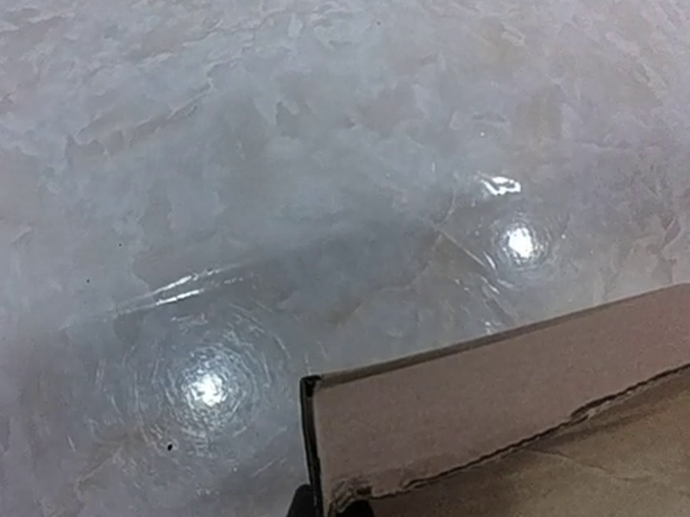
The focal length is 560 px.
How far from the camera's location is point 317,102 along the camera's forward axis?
0.890 ft

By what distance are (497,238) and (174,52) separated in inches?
7.68

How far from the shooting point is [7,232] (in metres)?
0.235

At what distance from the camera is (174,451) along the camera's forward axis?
208mm

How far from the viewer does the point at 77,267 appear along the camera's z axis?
0.761 ft

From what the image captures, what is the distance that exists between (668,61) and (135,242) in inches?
13.32

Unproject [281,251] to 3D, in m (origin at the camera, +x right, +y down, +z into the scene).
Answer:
(-0.028, -0.003, 0.242)

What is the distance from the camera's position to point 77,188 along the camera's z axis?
0.806 ft

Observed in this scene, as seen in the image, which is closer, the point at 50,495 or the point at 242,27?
the point at 50,495

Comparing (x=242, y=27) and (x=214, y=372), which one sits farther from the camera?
(x=242, y=27)

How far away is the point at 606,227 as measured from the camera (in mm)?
258

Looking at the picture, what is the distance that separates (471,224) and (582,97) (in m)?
0.112

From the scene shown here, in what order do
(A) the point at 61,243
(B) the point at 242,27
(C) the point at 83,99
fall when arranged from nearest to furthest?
1. (A) the point at 61,243
2. (C) the point at 83,99
3. (B) the point at 242,27

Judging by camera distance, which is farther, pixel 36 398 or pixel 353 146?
pixel 353 146

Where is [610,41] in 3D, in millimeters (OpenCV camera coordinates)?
(171, -135, 306)

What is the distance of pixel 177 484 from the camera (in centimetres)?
20.4

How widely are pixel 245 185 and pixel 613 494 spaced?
19.8 cm

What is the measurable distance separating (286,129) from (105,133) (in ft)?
0.303

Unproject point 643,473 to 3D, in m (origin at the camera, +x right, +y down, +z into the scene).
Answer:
(0.075, 0.055, 0.119)

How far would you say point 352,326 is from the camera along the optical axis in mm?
233

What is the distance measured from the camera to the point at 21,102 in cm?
26.1

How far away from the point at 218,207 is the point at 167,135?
4.9cm

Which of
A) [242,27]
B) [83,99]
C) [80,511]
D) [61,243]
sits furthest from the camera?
[242,27]
